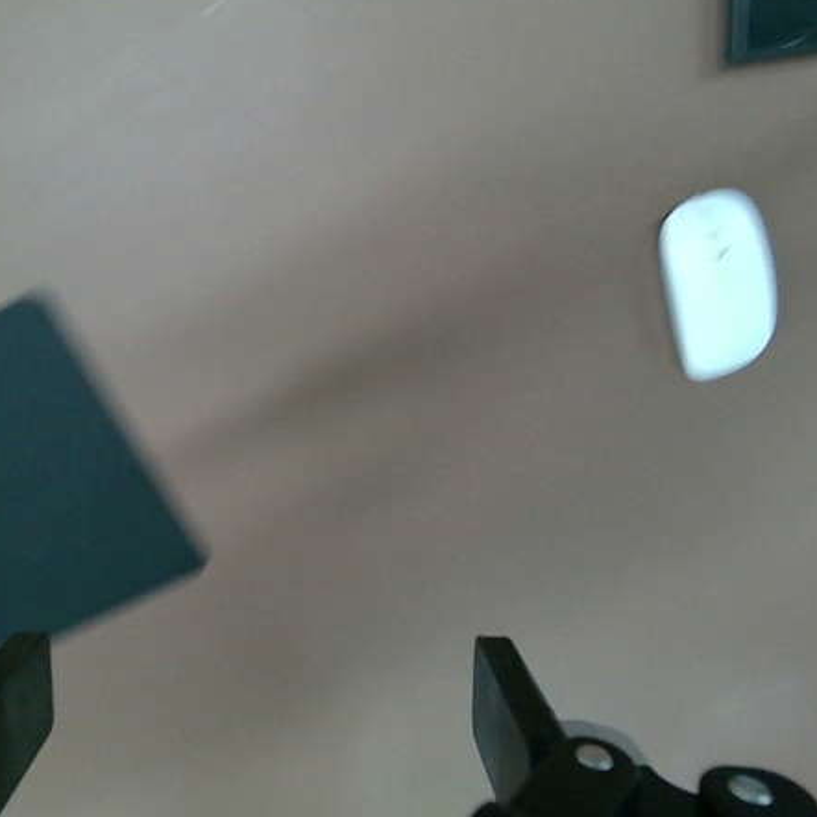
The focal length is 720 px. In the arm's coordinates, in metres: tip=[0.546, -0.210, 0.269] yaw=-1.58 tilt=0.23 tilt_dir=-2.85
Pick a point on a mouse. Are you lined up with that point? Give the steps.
Mouse: at (719, 281)
Where the gripper would land: (258, 344)
Gap right in the image ≈ 0.281 m
Gap up in the image ≈ 0.032 m
Image right, in the arm's axes = (cos(yaw), sin(yaw)) = (cos(-1.58), sin(-1.58)) = (-0.009, -1.000)
Image up, in the arm's axes = (-sin(yaw), cos(yaw)) = (1.000, -0.009)
Move = gap right * image right + gap up * image up = 0.281 * (-0.009, -1.000) + 0.032 * (1.000, -0.009) = (0.029, -0.281) m
Target = tip + move = (0.546, -0.210) + (0.029, -0.281) = (0.575, -0.491) m
Length of the move = sqrt(0.029^2 + (-0.281)^2) = 0.282 m
Lined up (within 0.02 m)? 0.282 >= 0.02, so no
